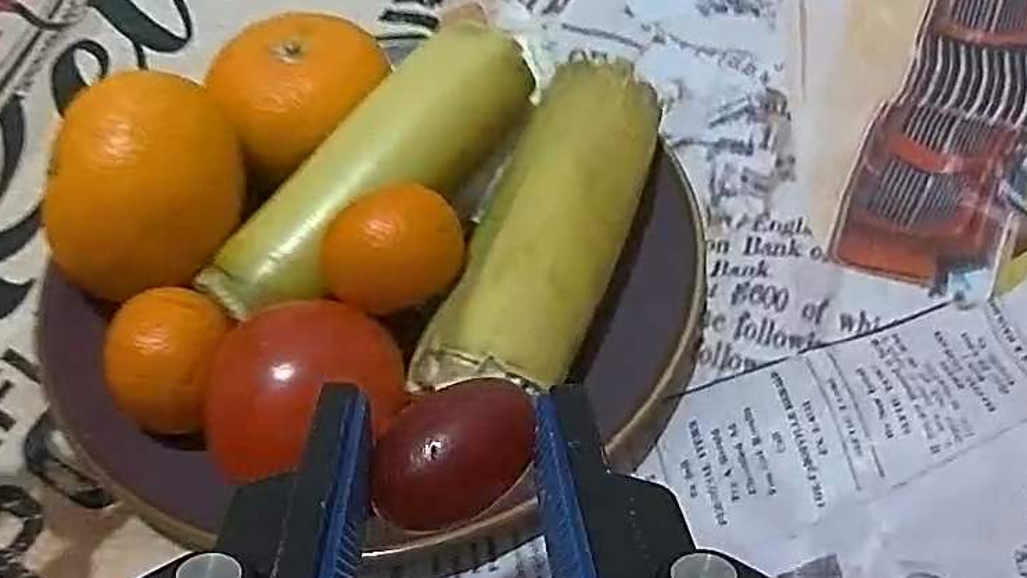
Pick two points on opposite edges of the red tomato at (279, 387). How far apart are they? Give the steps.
Physical span ≈ 4.7 cm
Edge pixels: (205, 418), (394, 341)
Span in pixels = √((394 - 205)² + (418 - 341)²) = 204 px
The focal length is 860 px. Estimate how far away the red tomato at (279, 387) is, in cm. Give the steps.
Depth = focal length · physical span / span in pixels = 860 · 4.7 / 204 = 19.8 cm
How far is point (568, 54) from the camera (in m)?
0.31
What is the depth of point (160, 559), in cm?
19.6
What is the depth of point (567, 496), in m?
0.10
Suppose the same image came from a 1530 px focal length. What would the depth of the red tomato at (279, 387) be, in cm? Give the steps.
Depth = focal length · physical span / span in pixels = 1530 · 4.7 / 204 = 35.2 cm
